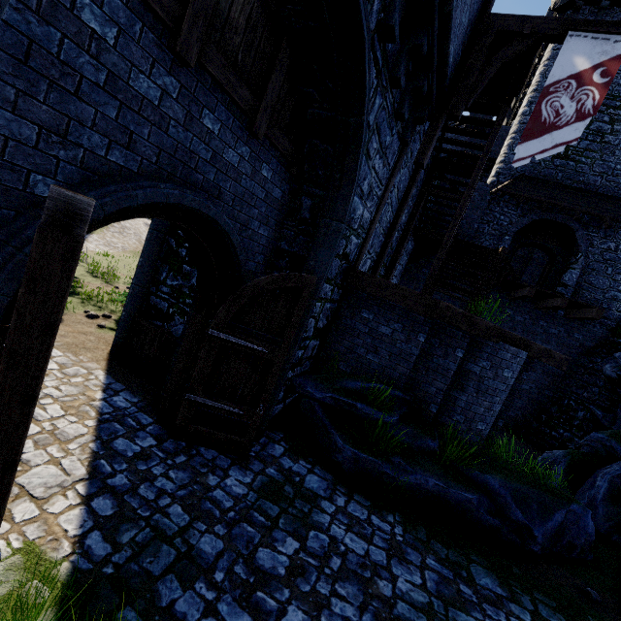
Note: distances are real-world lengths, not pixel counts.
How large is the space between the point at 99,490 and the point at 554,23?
11.7 metres

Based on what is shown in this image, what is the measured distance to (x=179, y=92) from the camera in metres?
3.24

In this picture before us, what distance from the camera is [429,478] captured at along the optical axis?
570 cm

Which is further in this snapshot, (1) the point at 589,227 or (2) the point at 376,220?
(1) the point at 589,227

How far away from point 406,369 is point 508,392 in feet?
11.8

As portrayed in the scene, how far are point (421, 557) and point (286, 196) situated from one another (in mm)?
6264

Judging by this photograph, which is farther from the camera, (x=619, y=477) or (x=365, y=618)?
(x=619, y=477)

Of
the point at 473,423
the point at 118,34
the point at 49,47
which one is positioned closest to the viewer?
the point at 49,47

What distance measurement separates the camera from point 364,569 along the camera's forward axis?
4129 millimetres

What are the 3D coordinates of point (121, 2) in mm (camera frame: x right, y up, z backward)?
(-1539, 2511, -2531)

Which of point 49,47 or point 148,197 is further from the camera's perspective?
point 148,197

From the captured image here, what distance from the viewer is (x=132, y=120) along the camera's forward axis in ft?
9.70

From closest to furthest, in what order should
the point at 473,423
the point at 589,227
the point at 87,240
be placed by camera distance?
the point at 473,423
the point at 589,227
the point at 87,240

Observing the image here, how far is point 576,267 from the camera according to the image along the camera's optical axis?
14.5 m

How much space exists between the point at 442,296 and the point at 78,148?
1663 cm

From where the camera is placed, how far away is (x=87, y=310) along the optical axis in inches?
362

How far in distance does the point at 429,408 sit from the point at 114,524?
21.6 feet

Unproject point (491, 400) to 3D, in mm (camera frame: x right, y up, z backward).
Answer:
(4544, -2254, -7797)

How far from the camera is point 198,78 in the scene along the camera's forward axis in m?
3.36

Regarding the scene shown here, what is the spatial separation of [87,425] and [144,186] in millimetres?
4094

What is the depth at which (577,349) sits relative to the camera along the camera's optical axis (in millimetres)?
14508

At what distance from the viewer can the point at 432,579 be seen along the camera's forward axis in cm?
425

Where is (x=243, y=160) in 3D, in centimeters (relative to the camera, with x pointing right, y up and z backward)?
(-96, 214, -444)
